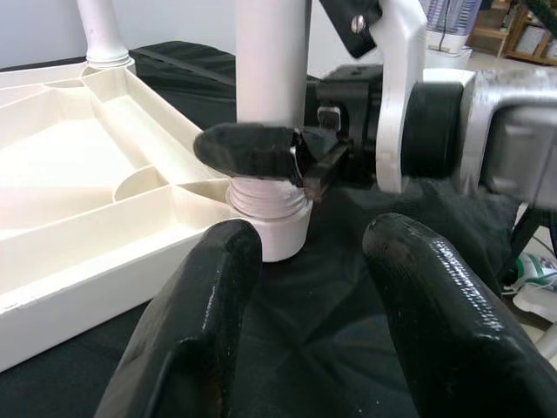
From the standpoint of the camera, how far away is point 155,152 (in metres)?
0.264

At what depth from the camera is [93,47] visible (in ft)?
1.168

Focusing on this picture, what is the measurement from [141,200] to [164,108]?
131 mm

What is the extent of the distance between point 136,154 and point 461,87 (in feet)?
0.725

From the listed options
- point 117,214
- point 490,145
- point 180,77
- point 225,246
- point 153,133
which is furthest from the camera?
point 180,77

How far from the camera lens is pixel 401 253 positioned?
7.8cm

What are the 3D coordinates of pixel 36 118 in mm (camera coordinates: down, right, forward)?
(-78, -213, 304)

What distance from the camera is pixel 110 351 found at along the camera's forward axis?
0.152 metres

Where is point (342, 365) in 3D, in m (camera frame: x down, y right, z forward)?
(0.068, 0.025, 0.155)

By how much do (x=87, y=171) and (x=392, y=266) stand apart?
0.241 metres

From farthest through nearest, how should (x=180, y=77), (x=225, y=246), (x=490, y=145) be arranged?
(x=180, y=77) > (x=490, y=145) > (x=225, y=246)

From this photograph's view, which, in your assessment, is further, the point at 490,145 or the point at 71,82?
the point at 71,82

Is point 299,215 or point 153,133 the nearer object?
point 299,215

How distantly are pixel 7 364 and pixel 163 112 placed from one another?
0.700 feet

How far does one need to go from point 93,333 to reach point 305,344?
9.5 centimetres

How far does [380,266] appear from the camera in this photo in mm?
88

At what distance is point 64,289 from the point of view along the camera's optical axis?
0.144 m

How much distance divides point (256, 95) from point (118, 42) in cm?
28.6

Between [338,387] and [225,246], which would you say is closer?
[225,246]

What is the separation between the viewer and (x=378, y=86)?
151 mm

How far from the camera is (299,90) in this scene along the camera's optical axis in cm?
17.2

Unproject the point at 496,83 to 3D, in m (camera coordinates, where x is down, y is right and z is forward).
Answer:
(-0.047, 0.079, 0.134)

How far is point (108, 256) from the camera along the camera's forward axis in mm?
191
